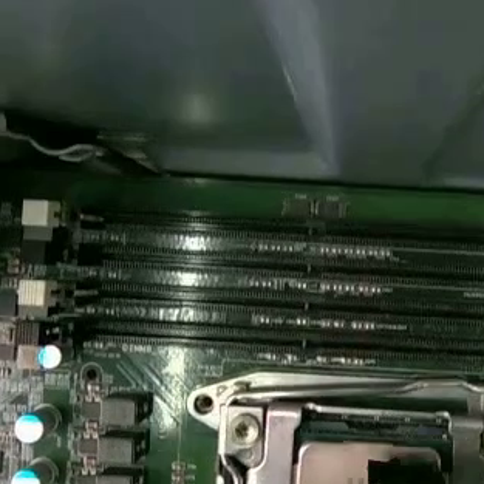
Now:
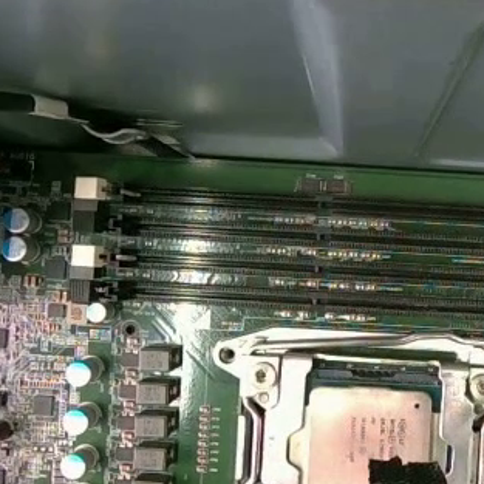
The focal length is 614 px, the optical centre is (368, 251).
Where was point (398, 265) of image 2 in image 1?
[401, 300]
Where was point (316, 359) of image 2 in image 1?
[306, 410]
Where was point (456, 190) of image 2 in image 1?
[469, 214]
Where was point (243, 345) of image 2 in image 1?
[222, 393]
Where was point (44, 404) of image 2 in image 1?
out of view
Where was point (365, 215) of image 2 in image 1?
[363, 243]
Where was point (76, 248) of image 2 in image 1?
[23, 283]
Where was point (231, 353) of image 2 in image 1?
[208, 401]
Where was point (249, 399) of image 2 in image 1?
[229, 457]
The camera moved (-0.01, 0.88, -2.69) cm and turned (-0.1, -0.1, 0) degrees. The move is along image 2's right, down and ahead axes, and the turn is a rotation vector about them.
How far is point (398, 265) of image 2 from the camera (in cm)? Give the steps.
Match in image 1: (401, 300)
Lens distortion: small
With the camera's turn undone = (401, 300) rotated by (0.1, 0.1, 0) degrees = (402, 299)
Shift in y = 299 − 265 = 34 px
Pixels from centre = 299 − 251 = 48 px
Depth = (focal length × move down − pixels from centre × move ahead) / shift = (614 × 0.88 − 48 × (-2.69)) / 34 = (540.32 − (-129.12)) / 34 = 669.44 / 34 = 19.7 cm
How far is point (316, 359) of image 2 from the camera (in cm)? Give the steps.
Match in image 1: (306, 410)
Lens distortion: small
With the camera's turn undone = (306, 410) rotated by (0.1, 0.1, 0) degrees = (307, 409)
Shift in y = 409 − 359 = 50 px
Pixels from centre = 409 − 251 = 158 px
Depth = (focal length × move down − pixels from centre × move ahead) / shift = (614 × 0.88 − 158 × (-2.69)) / 50 = (540.32 − (-425.02)) / 50 = 965.34 / 50 = 19.3 cm
